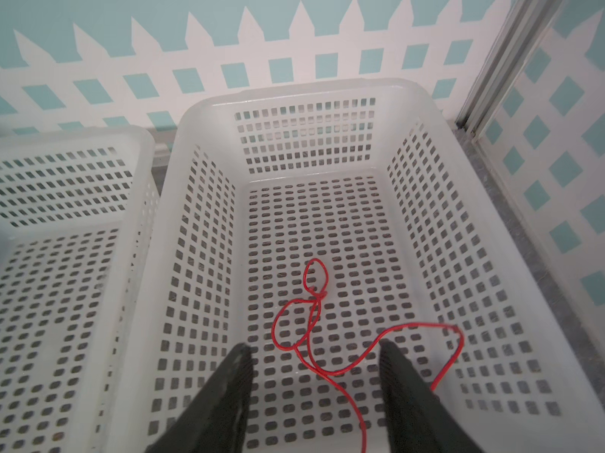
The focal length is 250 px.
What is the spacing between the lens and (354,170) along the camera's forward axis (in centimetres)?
34.3

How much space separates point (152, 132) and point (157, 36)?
0.135m

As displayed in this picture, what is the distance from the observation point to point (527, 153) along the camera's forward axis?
1.070 feet

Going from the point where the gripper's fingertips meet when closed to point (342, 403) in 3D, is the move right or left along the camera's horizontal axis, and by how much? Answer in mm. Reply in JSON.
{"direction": "right", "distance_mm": 31}

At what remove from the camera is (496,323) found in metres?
0.180

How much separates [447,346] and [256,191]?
0.876 feet

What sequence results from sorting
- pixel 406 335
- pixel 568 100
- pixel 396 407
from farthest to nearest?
pixel 568 100 > pixel 406 335 > pixel 396 407

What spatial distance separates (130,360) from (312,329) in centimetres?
14.8

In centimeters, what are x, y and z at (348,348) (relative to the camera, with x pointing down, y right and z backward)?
(11.0, 4.4, -24.7)

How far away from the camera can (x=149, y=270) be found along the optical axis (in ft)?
0.613

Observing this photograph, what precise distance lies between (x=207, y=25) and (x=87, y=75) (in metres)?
0.161

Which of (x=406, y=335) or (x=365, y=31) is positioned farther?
(x=365, y=31)

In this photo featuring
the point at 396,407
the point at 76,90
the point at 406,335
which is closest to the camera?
the point at 396,407

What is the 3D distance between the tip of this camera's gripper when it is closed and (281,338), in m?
0.168

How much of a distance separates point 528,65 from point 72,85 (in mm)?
577

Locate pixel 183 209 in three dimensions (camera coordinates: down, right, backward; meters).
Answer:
(-0.014, -0.101, -0.223)

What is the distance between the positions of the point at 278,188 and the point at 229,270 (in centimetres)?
12.1

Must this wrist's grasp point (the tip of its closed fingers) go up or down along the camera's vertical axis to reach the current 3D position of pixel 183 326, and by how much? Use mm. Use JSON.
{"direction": "down", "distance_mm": 22}

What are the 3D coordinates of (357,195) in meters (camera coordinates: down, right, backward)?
(-0.038, 0.071, -0.325)

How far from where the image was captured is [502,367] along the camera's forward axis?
0.177 meters

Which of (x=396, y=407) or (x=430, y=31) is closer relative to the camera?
(x=396, y=407)

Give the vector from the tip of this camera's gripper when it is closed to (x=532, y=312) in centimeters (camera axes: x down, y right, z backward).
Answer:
(0.4, 14.3, -6.1)

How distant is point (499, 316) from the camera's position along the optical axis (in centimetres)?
17.8

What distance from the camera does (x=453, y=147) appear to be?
22.3 cm

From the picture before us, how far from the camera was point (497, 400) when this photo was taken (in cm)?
18.1

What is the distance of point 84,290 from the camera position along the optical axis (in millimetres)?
298

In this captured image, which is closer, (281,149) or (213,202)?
(213,202)
